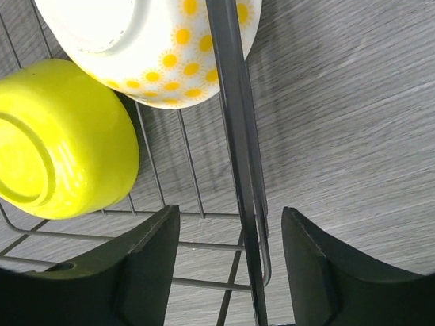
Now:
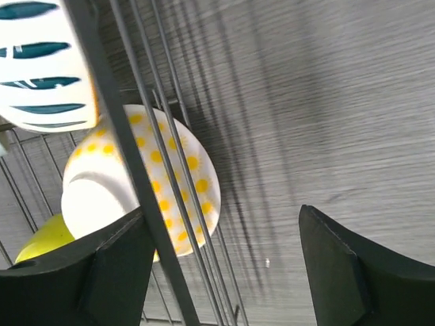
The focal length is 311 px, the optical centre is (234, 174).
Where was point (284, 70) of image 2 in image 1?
hidden
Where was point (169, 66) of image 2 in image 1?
hidden
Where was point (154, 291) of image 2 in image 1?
hidden
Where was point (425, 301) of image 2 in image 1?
on the gripper
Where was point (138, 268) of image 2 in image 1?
on the gripper
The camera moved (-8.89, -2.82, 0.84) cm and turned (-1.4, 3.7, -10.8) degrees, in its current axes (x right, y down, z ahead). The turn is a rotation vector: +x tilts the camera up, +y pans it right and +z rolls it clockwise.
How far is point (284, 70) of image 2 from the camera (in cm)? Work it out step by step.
Match in image 1: hidden, so can't triangulate
Depth by eye ≈ 19.6 cm
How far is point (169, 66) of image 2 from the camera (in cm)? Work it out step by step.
Match in image 1: hidden, so can't triangulate
Depth by eye ≈ 21.9 cm
